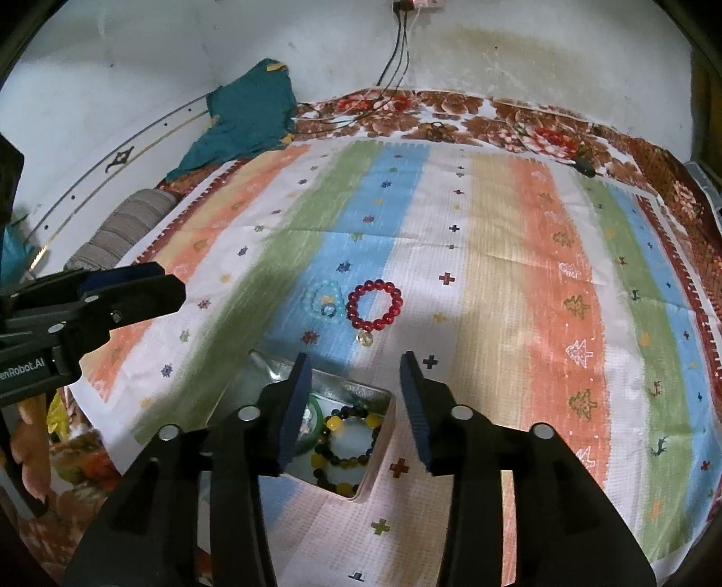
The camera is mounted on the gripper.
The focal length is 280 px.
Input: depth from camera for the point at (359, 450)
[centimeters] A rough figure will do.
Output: Maybe 23cm.
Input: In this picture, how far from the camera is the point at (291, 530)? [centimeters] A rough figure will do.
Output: I'd estimate 17cm.
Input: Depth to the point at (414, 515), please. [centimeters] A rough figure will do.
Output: Looks like 18cm.
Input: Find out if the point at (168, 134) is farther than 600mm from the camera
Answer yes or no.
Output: yes
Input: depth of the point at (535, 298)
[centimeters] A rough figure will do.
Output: Estimated at 30cm.
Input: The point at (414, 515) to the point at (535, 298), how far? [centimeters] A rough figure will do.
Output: Around 28cm, point to point.
